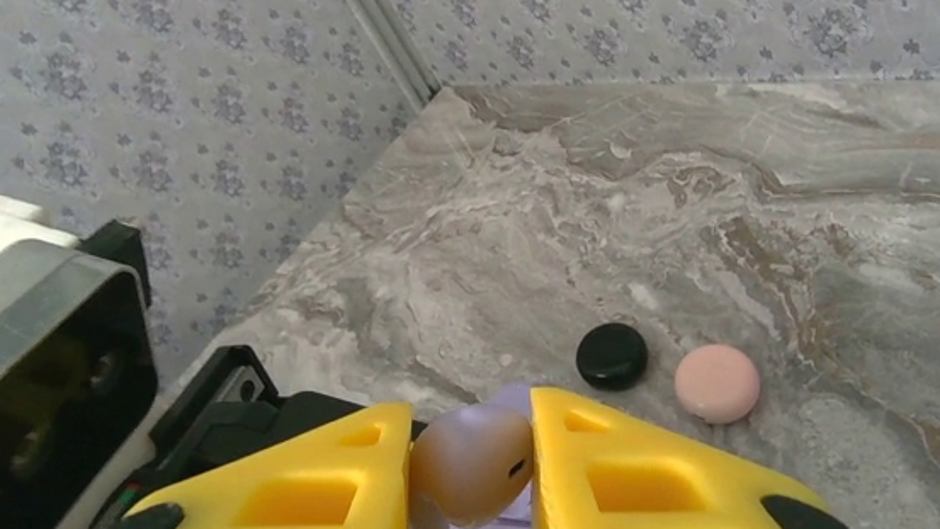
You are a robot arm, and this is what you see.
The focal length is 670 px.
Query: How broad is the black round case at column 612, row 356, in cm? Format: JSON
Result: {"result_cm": 4.8}
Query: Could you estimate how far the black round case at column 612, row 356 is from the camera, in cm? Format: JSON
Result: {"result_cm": 44.2}
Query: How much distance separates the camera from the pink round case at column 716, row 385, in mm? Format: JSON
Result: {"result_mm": 393}
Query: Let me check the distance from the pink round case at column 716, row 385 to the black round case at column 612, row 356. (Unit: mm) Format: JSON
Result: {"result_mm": 71}
